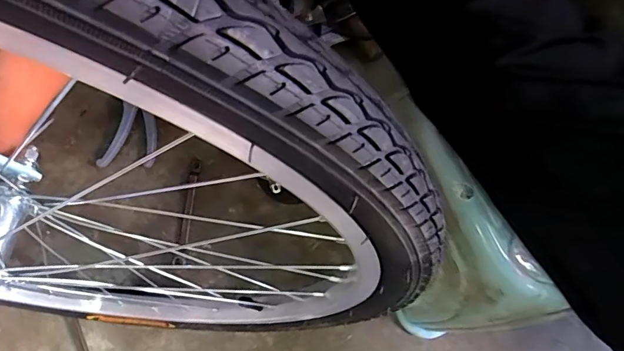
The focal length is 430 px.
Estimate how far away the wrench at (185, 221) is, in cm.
57.2
